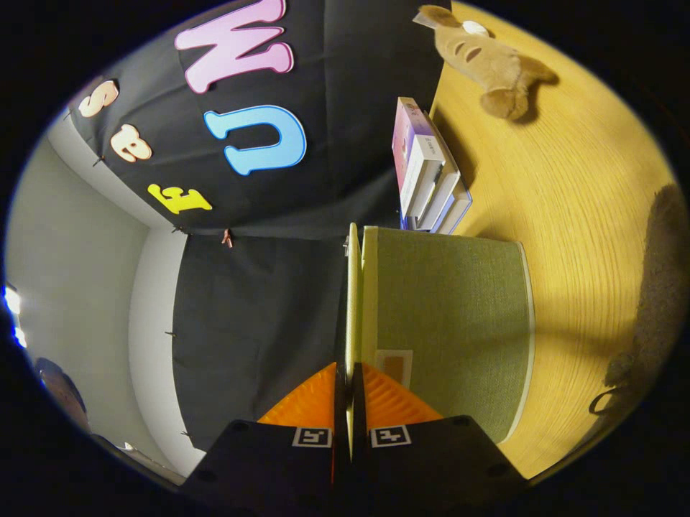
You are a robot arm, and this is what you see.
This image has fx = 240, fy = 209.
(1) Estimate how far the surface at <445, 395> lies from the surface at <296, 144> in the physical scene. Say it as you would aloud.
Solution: seventy-eight centimetres
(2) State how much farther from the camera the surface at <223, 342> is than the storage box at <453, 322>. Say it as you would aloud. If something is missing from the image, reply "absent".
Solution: ninety centimetres
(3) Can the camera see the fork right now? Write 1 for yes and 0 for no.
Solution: 0
